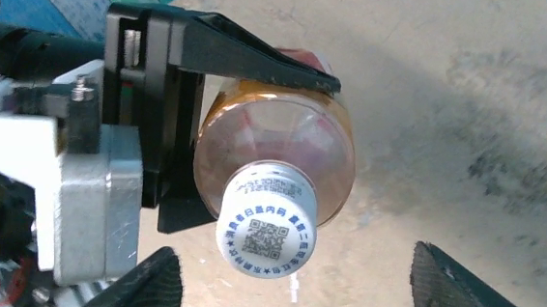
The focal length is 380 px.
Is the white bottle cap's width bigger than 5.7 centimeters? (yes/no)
No.
